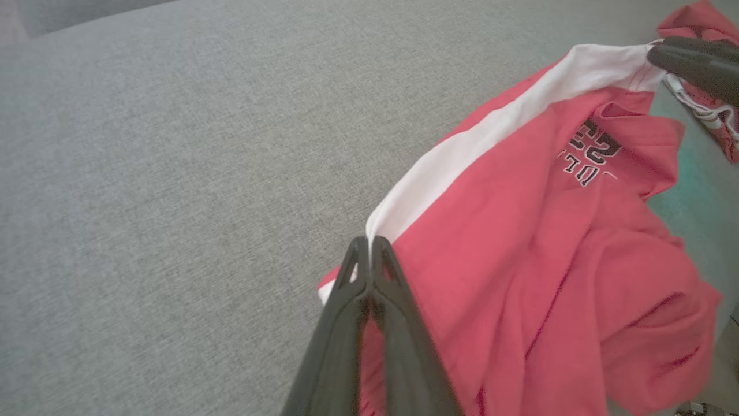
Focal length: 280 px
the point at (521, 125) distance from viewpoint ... 16 centimetres
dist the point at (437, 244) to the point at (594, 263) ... 6 centimetres
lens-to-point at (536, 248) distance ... 12 centimetres
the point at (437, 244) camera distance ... 11 centimetres
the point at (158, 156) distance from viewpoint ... 15 centimetres
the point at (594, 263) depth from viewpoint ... 11 centimetres
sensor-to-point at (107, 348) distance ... 11 centimetres
